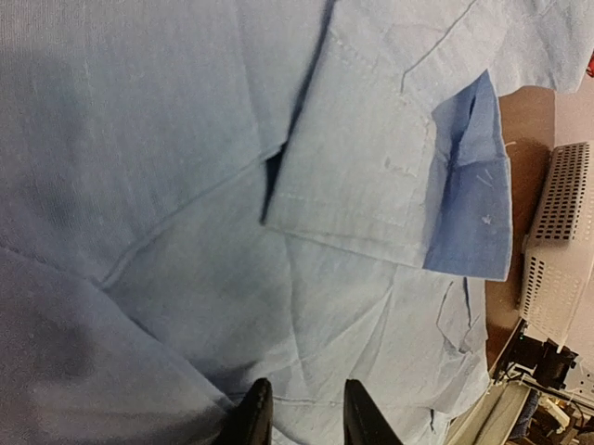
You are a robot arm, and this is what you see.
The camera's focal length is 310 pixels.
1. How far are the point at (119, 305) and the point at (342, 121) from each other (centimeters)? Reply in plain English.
Straight-line distance, the point at (119, 305) to the point at (342, 121): 7.6 cm.
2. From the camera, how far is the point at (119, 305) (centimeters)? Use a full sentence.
In camera coordinates, the point at (119, 305) has a depth of 6.0 cm.
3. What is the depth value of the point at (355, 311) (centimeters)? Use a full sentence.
The camera is separated from the point at (355, 311) by 12.2 cm.
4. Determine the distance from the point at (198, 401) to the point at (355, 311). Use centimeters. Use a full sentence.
Measured in 3D, the distance from the point at (198, 401) to the point at (355, 311) is 7.0 cm.
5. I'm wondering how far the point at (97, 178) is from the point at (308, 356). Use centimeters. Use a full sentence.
The real-world distance between the point at (308, 356) and the point at (97, 178) is approximately 9.2 cm.
